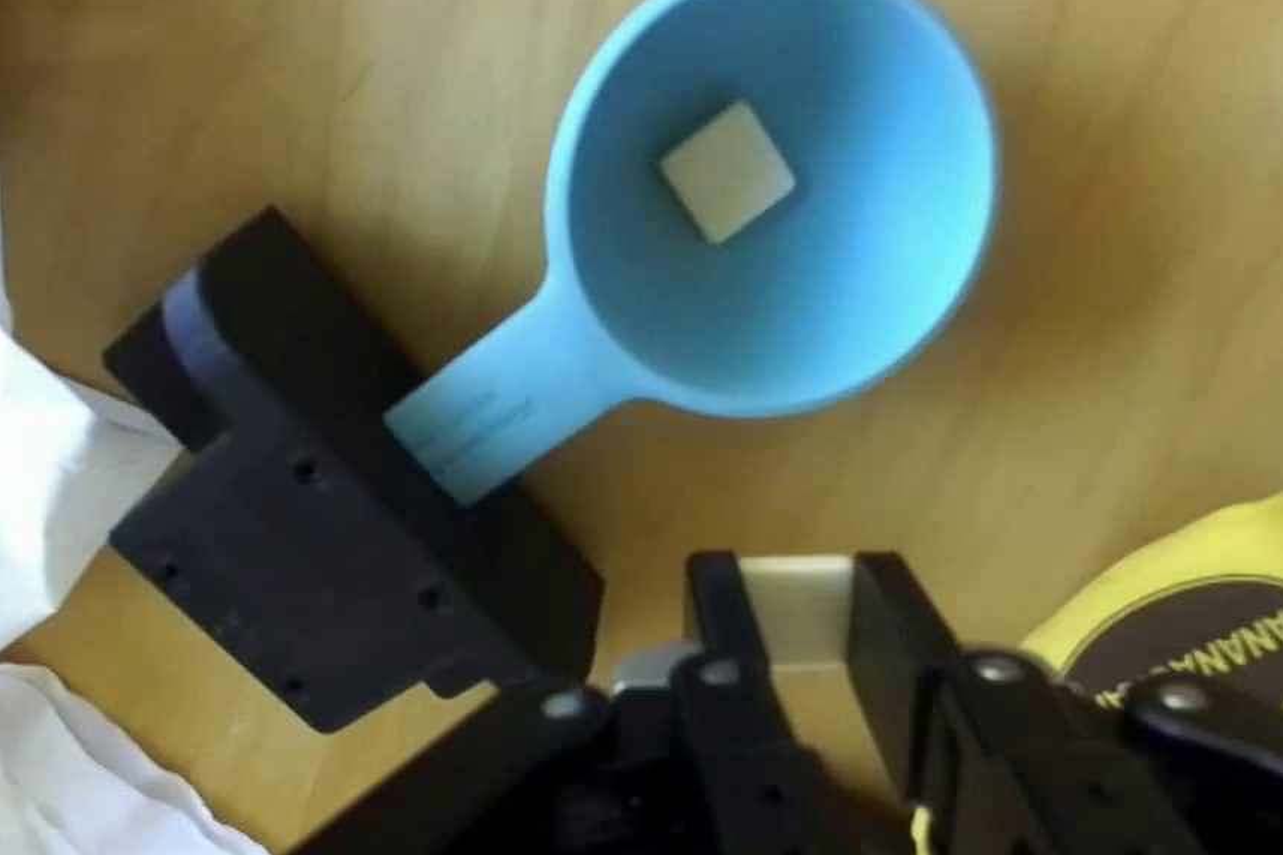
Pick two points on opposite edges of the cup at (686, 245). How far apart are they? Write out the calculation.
Real span ≈ 6.5 cm
Endpoints: (550, 167), (896, 366)
Span in the image = sqrt((896 - 550)^2 + (366 - 167)^2) = 399 px
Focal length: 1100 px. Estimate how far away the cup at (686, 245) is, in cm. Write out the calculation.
Distance = focal length * real span / span in the image = 1100 * 6.5 / 399 = 17.9 cm
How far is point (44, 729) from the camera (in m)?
0.25
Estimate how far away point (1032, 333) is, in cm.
21.5
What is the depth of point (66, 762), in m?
0.25
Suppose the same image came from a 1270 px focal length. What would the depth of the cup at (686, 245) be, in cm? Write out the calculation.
Distance = focal length * real span / span in the image = 1270 * 6.5 / 399 = 20.7 cm
